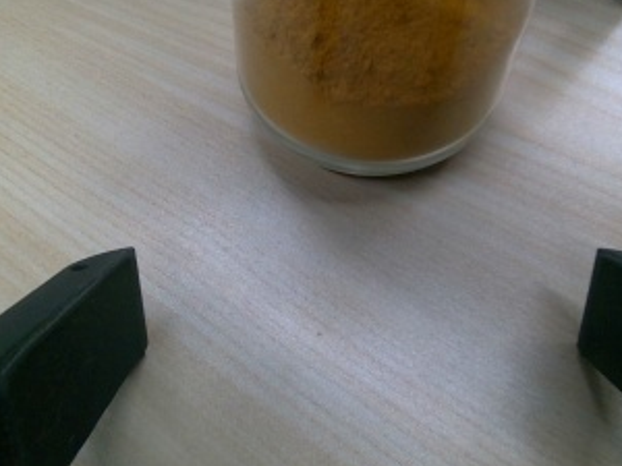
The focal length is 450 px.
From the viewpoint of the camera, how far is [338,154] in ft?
0.443

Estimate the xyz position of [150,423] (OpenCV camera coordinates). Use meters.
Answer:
(-0.041, 0.048, 0.114)

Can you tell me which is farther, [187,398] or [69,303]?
[187,398]

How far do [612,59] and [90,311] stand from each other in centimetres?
20.0

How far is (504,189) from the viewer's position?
0.146 metres

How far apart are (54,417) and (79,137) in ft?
0.389

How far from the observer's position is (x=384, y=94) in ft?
0.377

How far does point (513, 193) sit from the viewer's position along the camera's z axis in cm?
14.5

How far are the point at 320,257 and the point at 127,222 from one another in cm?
6.2

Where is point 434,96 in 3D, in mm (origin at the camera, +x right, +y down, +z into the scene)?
(32, -36, 117)

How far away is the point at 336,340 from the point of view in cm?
12.4

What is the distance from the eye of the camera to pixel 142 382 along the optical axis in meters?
0.119

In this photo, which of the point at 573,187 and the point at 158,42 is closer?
the point at 573,187

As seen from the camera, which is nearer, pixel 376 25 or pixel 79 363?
pixel 79 363

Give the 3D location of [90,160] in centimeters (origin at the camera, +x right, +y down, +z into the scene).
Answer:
(-7.5, -2.5, 15.4)

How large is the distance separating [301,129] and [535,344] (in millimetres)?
90

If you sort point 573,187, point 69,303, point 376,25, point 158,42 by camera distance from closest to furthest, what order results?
point 69,303
point 376,25
point 573,187
point 158,42

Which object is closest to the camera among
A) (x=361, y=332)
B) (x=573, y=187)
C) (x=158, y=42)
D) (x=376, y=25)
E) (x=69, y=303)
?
(x=69, y=303)

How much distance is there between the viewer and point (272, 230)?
141 mm

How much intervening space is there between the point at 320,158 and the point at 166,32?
0.097m

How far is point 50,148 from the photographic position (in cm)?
15.7

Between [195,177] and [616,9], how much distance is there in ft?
0.612

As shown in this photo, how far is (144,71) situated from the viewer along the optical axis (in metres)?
0.174
